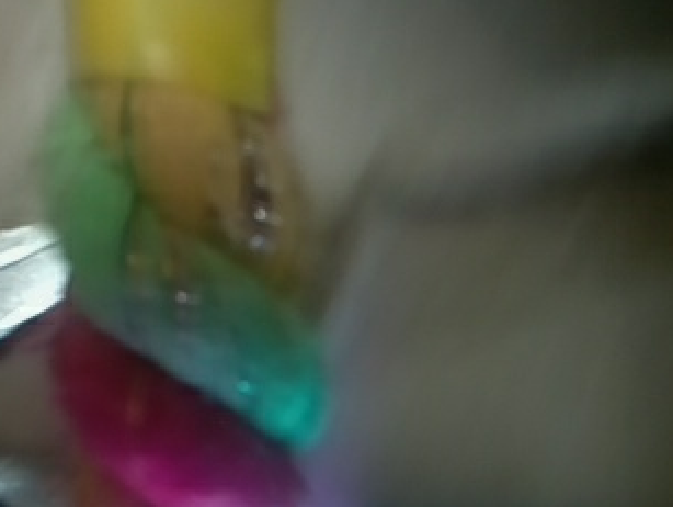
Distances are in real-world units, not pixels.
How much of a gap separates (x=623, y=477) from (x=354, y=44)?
5.1 cm

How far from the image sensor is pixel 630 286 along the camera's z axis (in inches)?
3.01

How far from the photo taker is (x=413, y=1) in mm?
74

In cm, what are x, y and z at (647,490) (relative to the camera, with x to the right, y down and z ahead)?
(3.2, 2.4, 7.7)

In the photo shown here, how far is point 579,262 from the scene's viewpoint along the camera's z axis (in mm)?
76

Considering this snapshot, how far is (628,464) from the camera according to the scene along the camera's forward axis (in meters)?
0.076

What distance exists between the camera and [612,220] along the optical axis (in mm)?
76

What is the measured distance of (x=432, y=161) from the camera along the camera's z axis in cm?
7.5

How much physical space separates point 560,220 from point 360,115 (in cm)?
2.2

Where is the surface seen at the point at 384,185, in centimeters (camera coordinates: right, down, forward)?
(0.5, -0.7, 7.5)

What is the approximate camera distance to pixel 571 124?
2.98 inches

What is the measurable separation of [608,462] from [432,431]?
18 mm

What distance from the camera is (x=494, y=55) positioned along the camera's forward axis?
0.075 m

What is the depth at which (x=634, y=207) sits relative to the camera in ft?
0.251

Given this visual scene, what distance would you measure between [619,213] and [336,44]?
0.105ft

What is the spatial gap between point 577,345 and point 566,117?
0.072 ft

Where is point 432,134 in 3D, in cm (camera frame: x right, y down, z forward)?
(0.9, -1.1, 7.5)
